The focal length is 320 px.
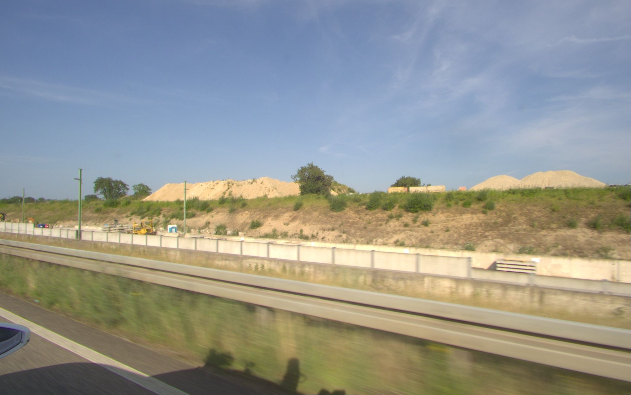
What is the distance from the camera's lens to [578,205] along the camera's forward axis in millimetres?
36999

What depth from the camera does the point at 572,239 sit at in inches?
1262

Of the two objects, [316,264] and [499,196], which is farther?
[499,196]

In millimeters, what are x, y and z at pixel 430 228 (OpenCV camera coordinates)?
(14230, 3029, 40121)

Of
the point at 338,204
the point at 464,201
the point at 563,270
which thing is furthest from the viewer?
the point at 338,204

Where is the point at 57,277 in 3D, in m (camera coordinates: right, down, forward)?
(-4.48, 1.23, 5.59)

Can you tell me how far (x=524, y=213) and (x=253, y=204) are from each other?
45952 millimetres

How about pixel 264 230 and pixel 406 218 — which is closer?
pixel 406 218

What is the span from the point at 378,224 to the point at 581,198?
23.5 m

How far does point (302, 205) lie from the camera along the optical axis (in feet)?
188

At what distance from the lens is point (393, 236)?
132ft

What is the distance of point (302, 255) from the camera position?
20.6 metres

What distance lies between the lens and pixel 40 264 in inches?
249

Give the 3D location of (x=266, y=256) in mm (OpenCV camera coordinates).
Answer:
(-3414, 3524, 22170)

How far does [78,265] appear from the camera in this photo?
530 centimetres

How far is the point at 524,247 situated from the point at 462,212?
1067 cm

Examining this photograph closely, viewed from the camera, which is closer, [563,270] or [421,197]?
[563,270]

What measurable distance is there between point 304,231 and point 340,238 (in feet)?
23.9

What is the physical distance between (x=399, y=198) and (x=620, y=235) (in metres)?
24.8

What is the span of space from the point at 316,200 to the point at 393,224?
1769 centimetres

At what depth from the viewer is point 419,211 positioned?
44510 mm

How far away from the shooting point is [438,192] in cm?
5205

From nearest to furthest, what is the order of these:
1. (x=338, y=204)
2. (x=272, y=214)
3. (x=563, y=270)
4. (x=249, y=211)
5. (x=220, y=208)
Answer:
(x=563, y=270) → (x=338, y=204) → (x=272, y=214) → (x=249, y=211) → (x=220, y=208)
